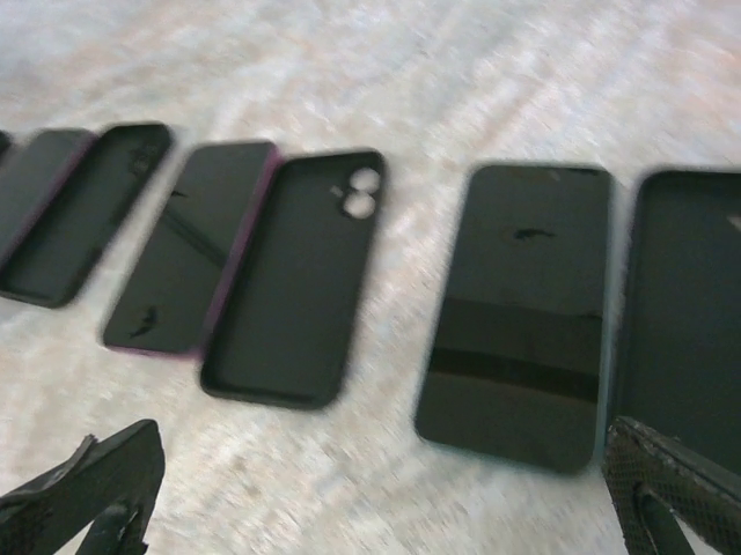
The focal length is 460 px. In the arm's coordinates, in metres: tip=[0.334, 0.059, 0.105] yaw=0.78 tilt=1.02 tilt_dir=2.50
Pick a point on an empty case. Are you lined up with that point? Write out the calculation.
Empty case: pixel (295, 278)
Spot straight below the gripper: (442, 494)
Gap right in the picture ≈ -0.069 m
Gap up in the picture ≈ 0.105 m
Picture right, in the arm's axes = (cos(yaw), sin(yaw)) = (cos(0.78), sin(0.78)) = (0.711, 0.703)
Picture up, in the arm's axes = (-sin(yaw), cos(yaw)) = (-0.703, 0.711)
Move = gap right × picture right + gap up × picture up = -0.069 × (0.711, 0.703) + 0.105 × (-0.703, 0.711) = (-0.123, 0.026) m
Goal = tip + move = (0.334, 0.059) + (-0.123, 0.026) = (0.211, 0.085) m
Length of the move = √((-0.123)² + 0.026²) = 0.126 m
Lined up (within 0.02 m)? 0.126 ≥ 0.02, so no
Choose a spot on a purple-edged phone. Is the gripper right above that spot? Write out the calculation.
Purple-edged phone: pixel (185, 243)
Spot straight below the gripper: (442, 494)
Gap right in the picture ≈ -0.139 m
Gap up in the picture ≈ 0.135 m
Picture right, in the arm's axes = (cos(yaw), sin(yaw)) = (cos(0.78), sin(0.78)) = (0.711, 0.703)
Picture up, in the arm's axes = (-sin(yaw), cos(yaw)) = (-0.703, 0.711)
Move = gap right × picture right + gap up × picture up = -0.139 × (0.711, 0.703) + 0.135 × (-0.703, 0.711) = (-0.194, -0.002) m
Goal = tip + move = (0.334, 0.059) + (-0.194, -0.002) = (0.140, 0.057) m
Length of the move = √((-0.194)² + (-0.002)²) = 0.194 m
Lined up (within 0.02 m)? 0.194 ≥ 0.02, so no
